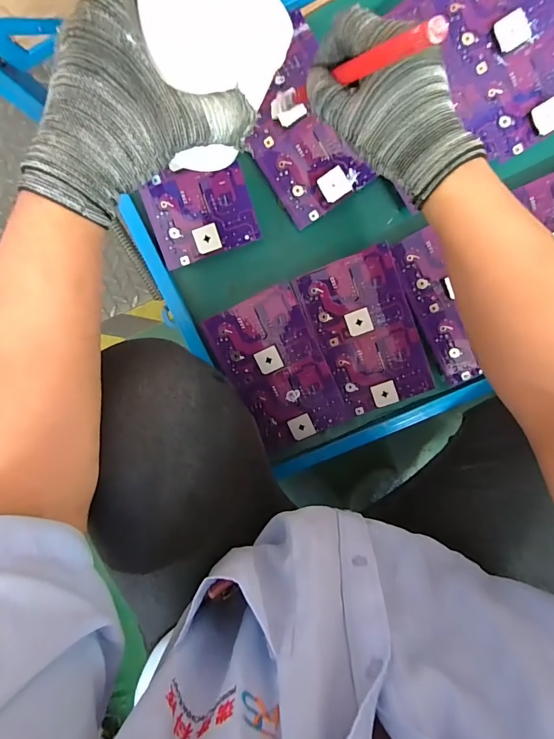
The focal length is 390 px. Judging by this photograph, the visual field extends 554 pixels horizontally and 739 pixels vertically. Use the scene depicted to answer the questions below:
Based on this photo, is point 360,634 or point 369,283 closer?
point 360,634

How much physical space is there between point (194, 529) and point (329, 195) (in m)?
0.390

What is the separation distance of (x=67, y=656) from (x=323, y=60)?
0.422 meters

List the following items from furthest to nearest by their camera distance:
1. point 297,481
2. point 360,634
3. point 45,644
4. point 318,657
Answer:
point 297,481
point 360,634
point 318,657
point 45,644

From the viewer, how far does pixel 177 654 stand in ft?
0.754

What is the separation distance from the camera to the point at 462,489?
46.3cm

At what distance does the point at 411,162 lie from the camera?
0.278 meters

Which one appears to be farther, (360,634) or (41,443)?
(360,634)

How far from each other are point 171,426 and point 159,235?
0.977 ft

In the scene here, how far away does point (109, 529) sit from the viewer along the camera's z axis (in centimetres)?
30.1

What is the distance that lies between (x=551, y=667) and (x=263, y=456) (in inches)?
10.42

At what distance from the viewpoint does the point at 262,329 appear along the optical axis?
50.0cm

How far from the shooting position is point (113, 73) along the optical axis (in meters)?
0.220

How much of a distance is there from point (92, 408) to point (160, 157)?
0.167 metres

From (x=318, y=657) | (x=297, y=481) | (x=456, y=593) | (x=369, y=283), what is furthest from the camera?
(x=297, y=481)

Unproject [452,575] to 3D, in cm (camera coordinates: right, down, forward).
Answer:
(14.5, 17.0, 32.1)

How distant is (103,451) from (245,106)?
0.821 feet

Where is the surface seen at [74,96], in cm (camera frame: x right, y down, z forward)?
(-11.3, -15.3, 21.7)

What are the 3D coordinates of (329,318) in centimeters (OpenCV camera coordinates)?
(6.7, -6.5, 49.8)

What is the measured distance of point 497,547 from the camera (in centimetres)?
43.0

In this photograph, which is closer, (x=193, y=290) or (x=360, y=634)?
(x=360, y=634)

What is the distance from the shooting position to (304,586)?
0.862ft

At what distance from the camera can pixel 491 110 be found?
0.452 meters
